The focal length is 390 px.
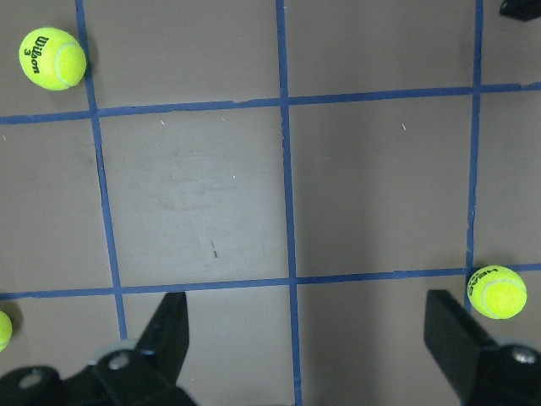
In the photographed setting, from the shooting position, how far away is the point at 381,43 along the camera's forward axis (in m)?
0.482

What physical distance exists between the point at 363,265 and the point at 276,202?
0.467 feet

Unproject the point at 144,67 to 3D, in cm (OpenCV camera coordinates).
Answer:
(-15.8, -17.0, 48.5)

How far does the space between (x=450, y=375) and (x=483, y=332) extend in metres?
0.020

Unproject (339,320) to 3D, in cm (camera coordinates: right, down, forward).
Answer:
(9.1, 15.7, 53.4)

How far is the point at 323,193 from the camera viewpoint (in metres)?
0.508

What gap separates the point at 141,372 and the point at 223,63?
17.62 inches

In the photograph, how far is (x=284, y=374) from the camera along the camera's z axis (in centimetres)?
54.5

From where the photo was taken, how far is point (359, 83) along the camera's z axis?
0.489m

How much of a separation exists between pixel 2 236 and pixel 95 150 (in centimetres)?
17.3

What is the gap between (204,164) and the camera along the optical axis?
0.503 m

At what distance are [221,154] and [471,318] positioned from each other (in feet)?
1.359

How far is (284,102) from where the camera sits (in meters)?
0.492

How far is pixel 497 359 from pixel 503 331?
1.711 ft

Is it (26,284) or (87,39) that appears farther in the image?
(26,284)

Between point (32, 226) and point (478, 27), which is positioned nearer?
point (478, 27)

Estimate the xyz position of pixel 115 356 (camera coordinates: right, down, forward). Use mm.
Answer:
(-40, 39, 100)

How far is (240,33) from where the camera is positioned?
1.573 ft

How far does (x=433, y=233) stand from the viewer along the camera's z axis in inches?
20.32

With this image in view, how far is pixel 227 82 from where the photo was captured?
19.22 inches

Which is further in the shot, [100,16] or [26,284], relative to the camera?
[26,284]
